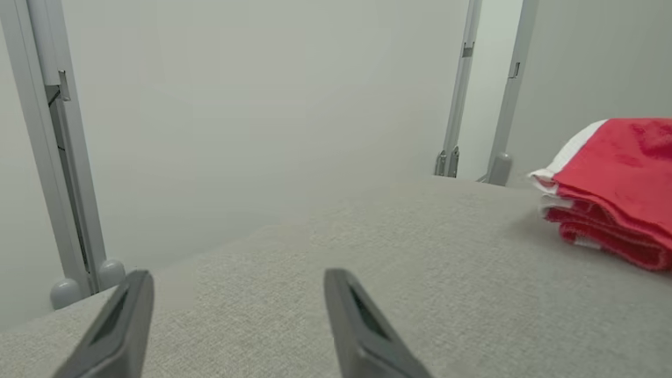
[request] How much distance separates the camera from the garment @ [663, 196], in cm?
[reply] 38.3
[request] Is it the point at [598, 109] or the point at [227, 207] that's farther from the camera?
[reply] point at [598, 109]
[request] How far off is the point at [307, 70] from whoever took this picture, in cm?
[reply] 81.1
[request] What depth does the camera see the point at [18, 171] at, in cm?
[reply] 45.2
